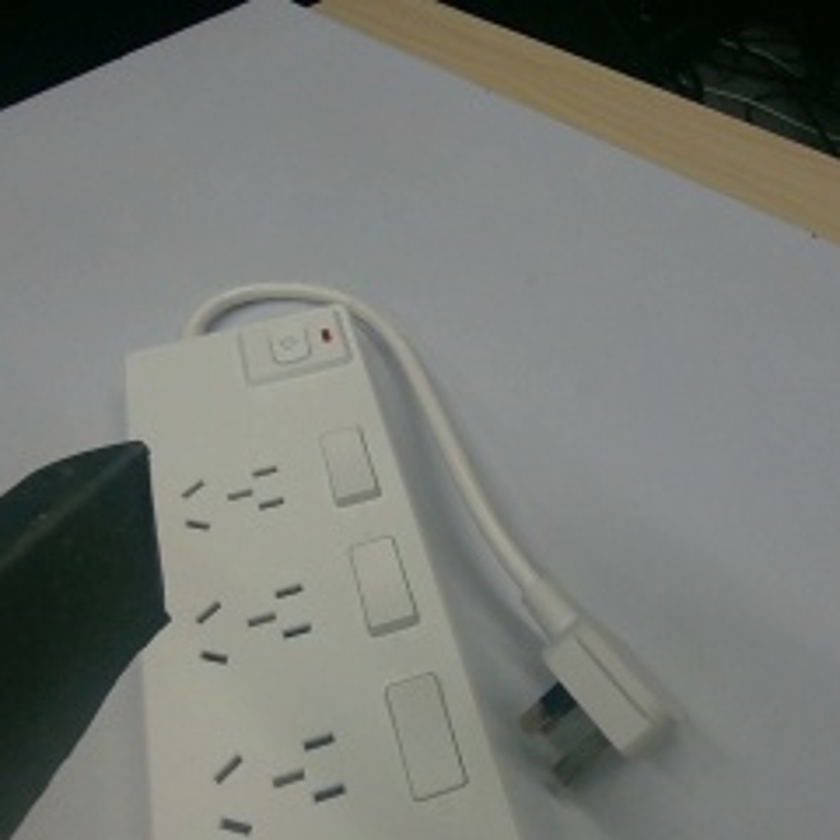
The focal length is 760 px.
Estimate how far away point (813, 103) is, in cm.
162.3
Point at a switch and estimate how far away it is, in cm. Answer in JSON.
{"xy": [418, 705], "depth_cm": 19.7}
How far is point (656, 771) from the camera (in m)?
0.209
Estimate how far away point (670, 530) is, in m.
0.256
